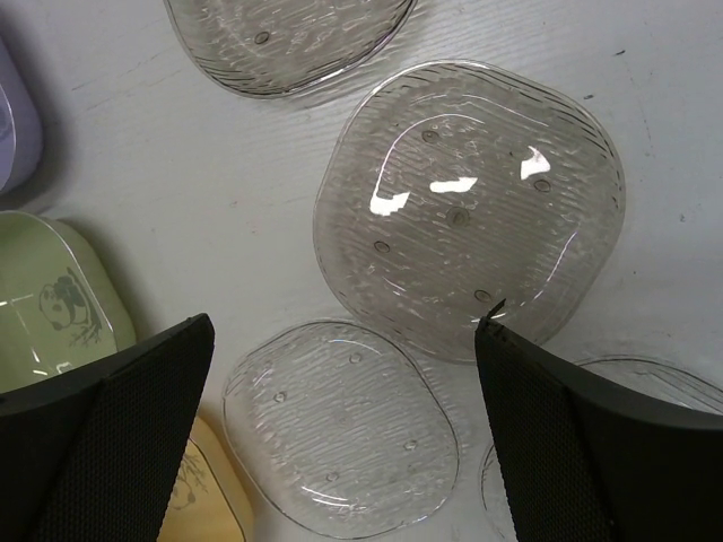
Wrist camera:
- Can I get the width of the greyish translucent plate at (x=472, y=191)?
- I'd say 15.4 cm.
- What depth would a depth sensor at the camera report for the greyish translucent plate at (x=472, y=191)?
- I'd estimate 23.3 cm.
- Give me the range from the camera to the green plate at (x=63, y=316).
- 33.4 cm, roughly.
